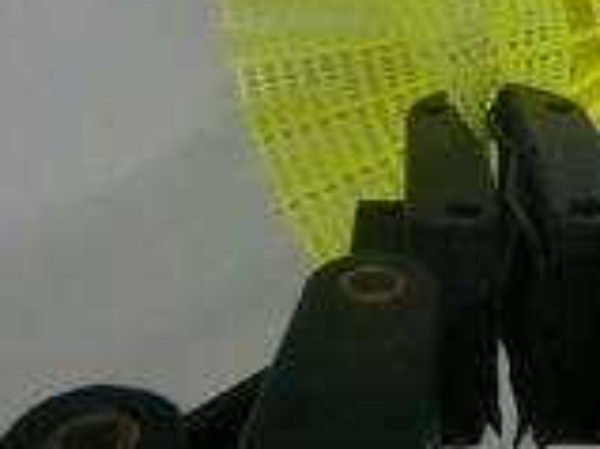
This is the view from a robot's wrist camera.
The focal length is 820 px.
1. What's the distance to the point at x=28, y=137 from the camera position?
about 15.0 cm
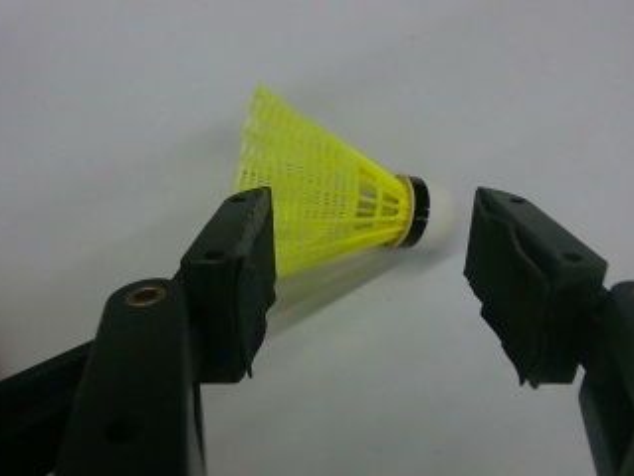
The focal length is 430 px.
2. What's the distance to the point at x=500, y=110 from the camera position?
about 18.4 cm
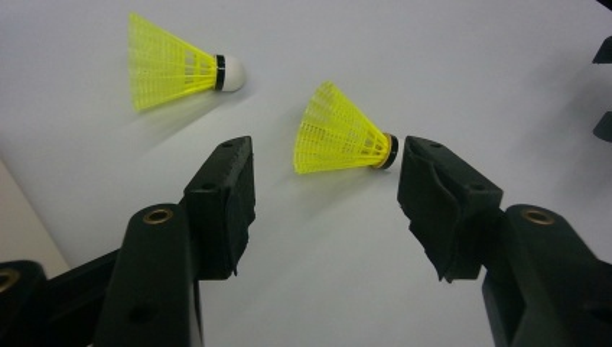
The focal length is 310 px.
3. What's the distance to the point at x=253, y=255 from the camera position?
about 20.7 cm
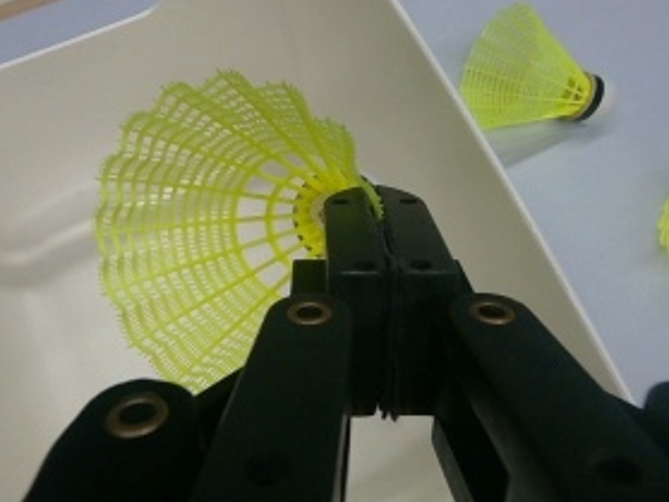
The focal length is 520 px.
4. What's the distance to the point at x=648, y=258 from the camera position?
about 28.3 cm
